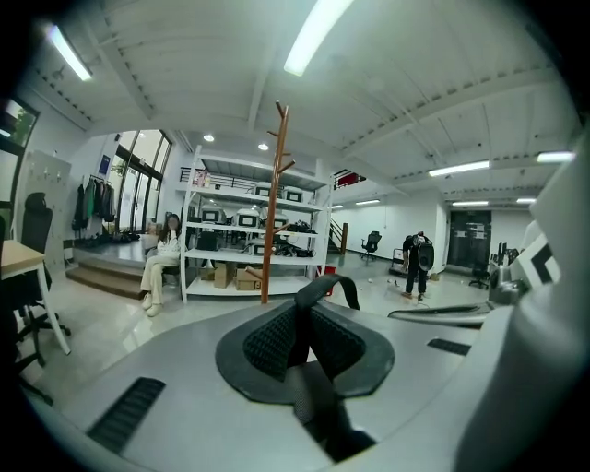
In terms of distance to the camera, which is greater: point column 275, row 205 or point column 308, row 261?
point column 308, row 261
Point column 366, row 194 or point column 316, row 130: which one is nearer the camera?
point column 316, row 130
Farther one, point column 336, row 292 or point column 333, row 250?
point column 333, row 250
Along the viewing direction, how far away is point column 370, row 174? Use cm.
310 cm
